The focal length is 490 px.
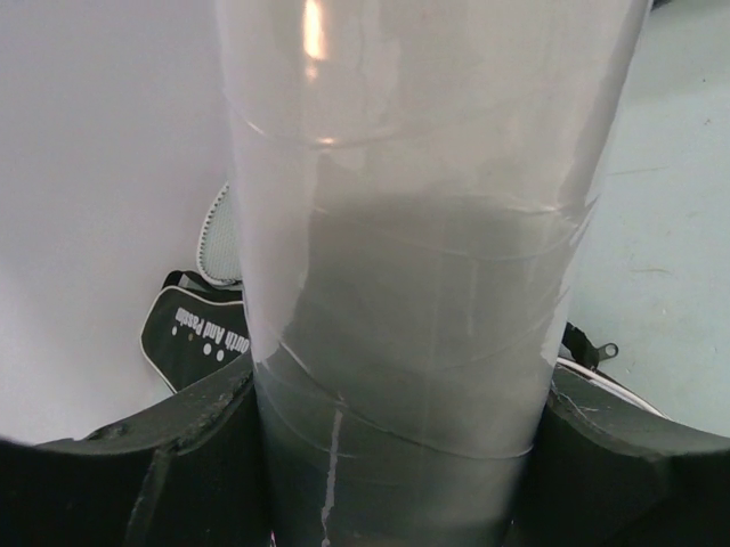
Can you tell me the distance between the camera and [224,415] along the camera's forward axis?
83 mm

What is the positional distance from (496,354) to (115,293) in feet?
2.262

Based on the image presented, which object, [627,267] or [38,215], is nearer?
[627,267]

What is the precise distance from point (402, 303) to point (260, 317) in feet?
0.080

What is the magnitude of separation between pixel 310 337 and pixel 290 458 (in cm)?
3.0

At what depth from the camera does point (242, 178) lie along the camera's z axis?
0.223ft

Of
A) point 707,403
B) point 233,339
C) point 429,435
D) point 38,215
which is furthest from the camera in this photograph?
point 38,215

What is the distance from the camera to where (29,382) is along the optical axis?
0.594 metres

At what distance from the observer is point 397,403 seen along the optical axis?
7.0cm

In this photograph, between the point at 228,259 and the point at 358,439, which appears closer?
the point at 358,439

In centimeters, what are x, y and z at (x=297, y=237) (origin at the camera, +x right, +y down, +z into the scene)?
(-0.8, -0.5, 6.3)

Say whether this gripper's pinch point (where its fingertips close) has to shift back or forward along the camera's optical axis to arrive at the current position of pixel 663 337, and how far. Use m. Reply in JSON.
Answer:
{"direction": "forward", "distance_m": 0.125}

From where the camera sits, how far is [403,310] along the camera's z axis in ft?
0.208

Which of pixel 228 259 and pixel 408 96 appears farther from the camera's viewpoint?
pixel 228 259

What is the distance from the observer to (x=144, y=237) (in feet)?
2.282

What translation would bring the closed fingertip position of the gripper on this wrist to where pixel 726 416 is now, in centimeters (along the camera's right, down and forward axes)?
(18.0, 5.8, 9.2)

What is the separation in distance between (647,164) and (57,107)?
2.173ft

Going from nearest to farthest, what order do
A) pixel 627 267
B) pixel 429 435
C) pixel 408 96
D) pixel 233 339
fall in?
pixel 408 96 → pixel 429 435 → pixel 627 267 → pixel 233 339

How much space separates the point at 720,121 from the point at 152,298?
0.670m

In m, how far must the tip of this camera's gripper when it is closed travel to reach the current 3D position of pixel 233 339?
0.430

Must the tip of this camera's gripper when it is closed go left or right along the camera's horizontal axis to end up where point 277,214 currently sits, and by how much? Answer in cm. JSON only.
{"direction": "left", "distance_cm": 2.1}

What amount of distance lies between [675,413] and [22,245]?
67.2 centimetres

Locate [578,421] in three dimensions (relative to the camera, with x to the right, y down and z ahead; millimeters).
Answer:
(34, 24, 75)

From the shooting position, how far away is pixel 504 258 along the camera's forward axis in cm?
6.1

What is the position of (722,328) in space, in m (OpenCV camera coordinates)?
(0.199, 0.031, 0.255)

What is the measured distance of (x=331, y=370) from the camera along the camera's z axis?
7.0 cm

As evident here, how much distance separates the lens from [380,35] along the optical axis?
0.051 meters
